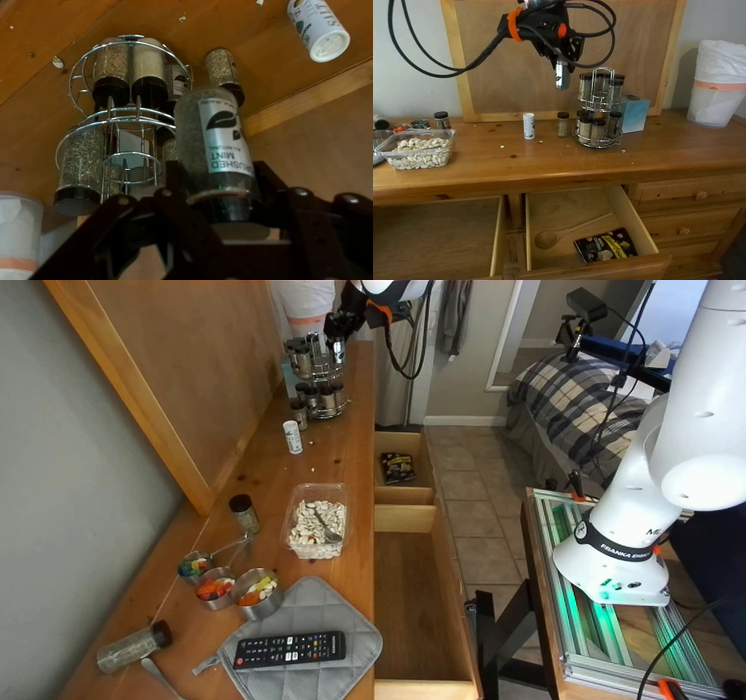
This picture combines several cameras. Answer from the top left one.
<question>How much distance separates the camera from the spot at <138, 169> in cm? No need to be exact. Digits only.</question>
<answer>37</answer>
<question>How much distance separates the camera from the spot at <295, 211> in cm? No need to be exact. Digits only.</question>
<answer>11</answer>
<question>How much distance separates the camera from the spot at <367, 116> in cm? No need to be exact. Digits only.</question>
<answer>43</answer>
<question>How much distance separates the camera from the spot at <124, 91> in cm? No need to be exact. Digits only.</question>
<answer>32</answer>
